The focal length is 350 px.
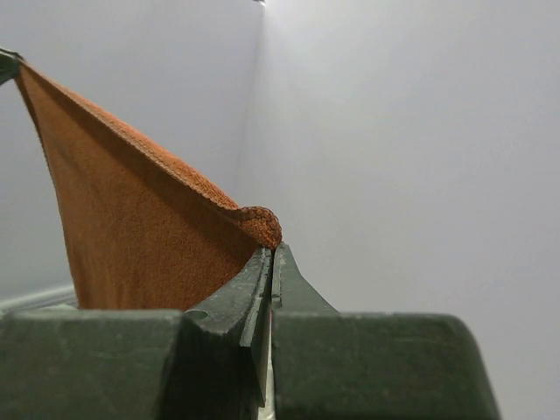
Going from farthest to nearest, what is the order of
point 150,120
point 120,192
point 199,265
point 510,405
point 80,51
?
1. point 150,120
2. point 80,51
3. point 510,405
4. point 120,192
5. point 199,265

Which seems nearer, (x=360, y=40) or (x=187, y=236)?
(x=187, y=236)

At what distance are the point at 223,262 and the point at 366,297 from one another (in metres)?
0.683

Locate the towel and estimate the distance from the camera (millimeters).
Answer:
(132, 237), 205 millimeters

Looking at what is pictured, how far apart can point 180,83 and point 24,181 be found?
1.347 ft

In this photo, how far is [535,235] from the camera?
1.762 ft

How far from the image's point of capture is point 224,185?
3.593 ft

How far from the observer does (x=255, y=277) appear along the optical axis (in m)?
0.102

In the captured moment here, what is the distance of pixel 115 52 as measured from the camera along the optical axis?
29.16 inches

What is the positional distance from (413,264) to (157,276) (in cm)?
60.5

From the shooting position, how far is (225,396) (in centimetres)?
5.5

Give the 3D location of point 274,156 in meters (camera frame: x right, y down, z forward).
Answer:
(-0.035, -0.145, 0.948)

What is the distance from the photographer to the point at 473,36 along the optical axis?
0.552 metres

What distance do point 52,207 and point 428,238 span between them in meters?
0.811

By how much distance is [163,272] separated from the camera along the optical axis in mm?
189

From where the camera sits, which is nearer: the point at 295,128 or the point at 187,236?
the point at 187,236

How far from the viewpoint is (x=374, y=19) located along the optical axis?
26.33 inches

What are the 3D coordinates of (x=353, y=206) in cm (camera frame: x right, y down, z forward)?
(15.0, -0.7, 77.9)
